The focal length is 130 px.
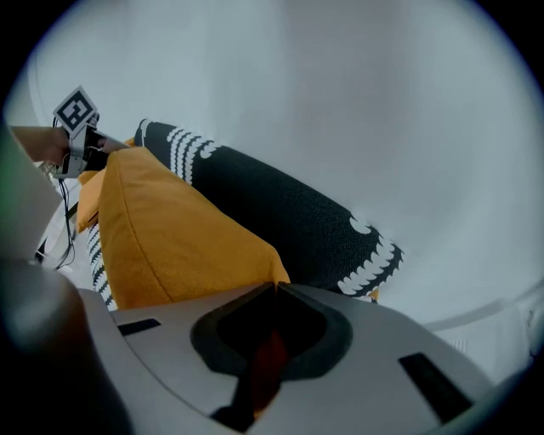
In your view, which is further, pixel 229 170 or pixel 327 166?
pixel 229 170

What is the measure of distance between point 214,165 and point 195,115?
7.51 inches

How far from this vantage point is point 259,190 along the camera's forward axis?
0.238m

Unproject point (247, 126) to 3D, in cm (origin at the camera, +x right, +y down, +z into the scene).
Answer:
(-5.4, -18.4, 22.0)

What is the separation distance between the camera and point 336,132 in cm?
15.2

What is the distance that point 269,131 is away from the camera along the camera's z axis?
0.204 meters

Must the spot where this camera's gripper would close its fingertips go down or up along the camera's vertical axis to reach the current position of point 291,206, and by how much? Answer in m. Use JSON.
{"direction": "up", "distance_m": 0.073}

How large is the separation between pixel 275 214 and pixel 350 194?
0.435 feet

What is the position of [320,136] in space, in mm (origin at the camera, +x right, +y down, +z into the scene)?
(68, -122, 165)

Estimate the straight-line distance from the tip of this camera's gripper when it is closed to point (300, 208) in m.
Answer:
0.139

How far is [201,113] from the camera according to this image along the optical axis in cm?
25.9

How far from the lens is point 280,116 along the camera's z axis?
0.178 m

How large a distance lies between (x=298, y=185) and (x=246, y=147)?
149mm

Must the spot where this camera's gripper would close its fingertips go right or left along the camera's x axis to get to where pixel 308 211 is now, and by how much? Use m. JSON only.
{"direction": "right", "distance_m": 0.063}

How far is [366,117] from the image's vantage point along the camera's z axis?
0.395ft

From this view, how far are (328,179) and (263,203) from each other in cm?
12.4

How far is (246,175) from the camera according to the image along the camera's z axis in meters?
0.244

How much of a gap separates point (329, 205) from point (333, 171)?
5.6 cm

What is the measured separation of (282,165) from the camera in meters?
0.233

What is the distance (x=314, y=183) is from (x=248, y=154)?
158 millimetres

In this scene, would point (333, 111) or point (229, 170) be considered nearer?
point (333, 111)

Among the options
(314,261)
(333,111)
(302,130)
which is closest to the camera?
(333,111)

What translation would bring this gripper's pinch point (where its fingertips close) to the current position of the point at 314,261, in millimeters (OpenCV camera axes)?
(78, 25, 115)

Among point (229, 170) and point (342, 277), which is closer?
point (342, 277)

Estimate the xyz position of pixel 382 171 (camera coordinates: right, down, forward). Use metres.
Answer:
(0.150, -0.066, 0.143)

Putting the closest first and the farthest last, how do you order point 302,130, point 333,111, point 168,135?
point 333,111, point 302,130, point 168,135

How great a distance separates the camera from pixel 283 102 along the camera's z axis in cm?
16.3
